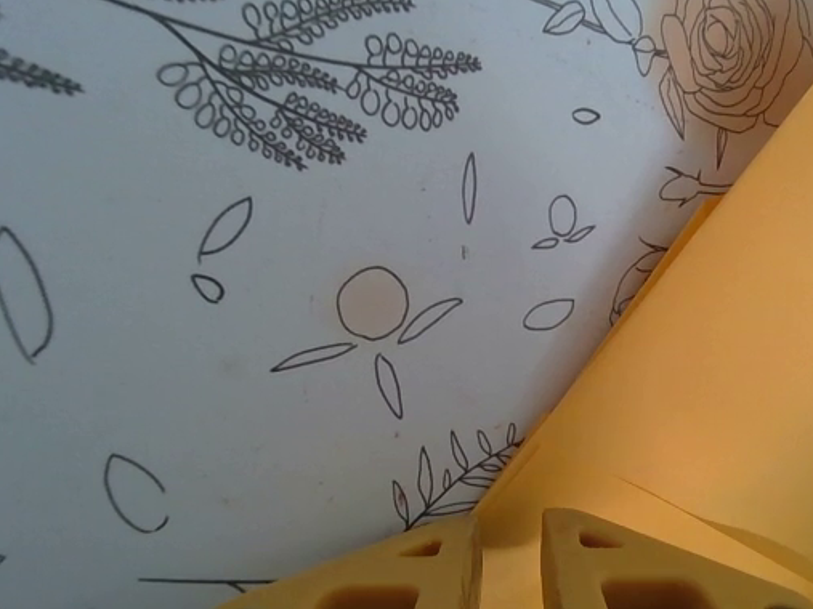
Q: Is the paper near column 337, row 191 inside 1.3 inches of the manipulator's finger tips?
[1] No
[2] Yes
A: [1]
